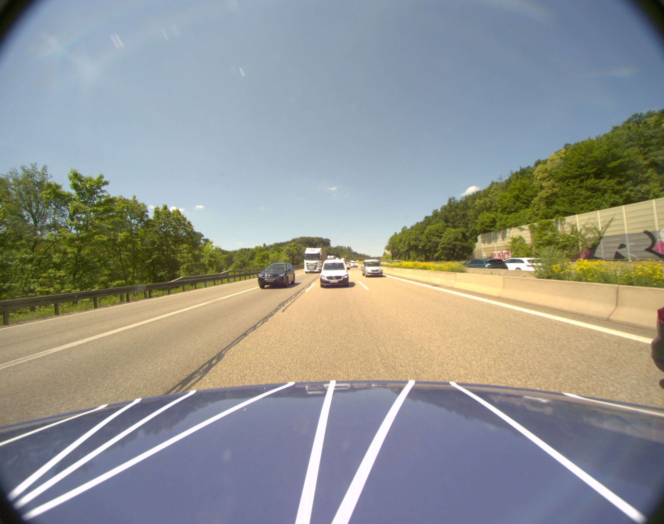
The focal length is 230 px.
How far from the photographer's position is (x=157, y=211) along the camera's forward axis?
23.3 m

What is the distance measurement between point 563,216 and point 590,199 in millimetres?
2612

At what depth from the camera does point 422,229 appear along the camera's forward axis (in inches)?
3105

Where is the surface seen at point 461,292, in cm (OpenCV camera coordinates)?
(623, 134, 1133)

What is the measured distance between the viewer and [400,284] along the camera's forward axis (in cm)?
1619

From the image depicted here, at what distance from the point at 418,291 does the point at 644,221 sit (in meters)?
23.5

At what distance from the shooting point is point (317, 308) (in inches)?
337

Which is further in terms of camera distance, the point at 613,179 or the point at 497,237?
the point at 497,237

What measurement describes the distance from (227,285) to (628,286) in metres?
21.2

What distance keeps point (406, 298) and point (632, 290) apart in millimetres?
7359

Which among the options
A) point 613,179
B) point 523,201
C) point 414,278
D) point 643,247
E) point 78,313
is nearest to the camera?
point 78,313

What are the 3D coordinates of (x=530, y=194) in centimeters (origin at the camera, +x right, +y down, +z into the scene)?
(2963, -1045, 3500)

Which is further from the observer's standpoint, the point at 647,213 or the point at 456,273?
the point at 647,213

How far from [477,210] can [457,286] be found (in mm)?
69224

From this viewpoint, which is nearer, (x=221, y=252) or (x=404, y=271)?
(x=404, y=271)

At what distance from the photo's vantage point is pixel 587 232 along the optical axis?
24.2 meters

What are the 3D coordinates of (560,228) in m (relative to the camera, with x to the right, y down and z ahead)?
(26.37, -4.22, 27.01)

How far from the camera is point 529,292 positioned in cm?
756

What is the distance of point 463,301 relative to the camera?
906cm

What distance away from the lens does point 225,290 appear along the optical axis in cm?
1553

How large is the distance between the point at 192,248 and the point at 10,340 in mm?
21482

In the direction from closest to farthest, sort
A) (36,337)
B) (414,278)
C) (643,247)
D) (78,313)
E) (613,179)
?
(36,337), (78,313), (414,278), (643,247), (613,179)

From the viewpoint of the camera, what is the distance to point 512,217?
3524 cm
